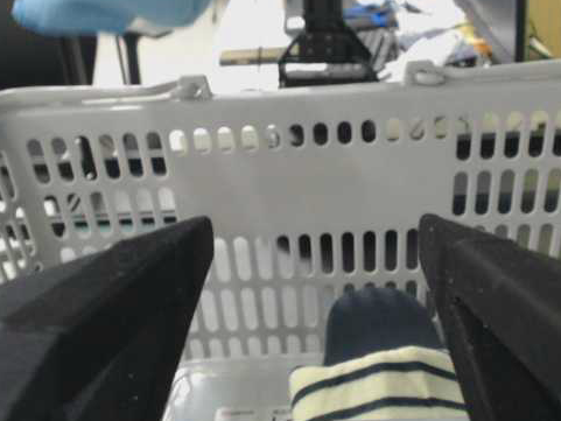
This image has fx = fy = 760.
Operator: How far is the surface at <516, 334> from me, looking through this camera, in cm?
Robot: ~10.1 cm
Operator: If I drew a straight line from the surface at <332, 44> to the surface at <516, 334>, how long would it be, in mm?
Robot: ~772 mm
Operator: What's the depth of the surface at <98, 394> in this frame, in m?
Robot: ~0.119 m
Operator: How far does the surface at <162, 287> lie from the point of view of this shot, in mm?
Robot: ~123 mm
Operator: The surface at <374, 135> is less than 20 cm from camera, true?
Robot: no
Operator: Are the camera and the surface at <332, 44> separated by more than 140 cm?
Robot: no
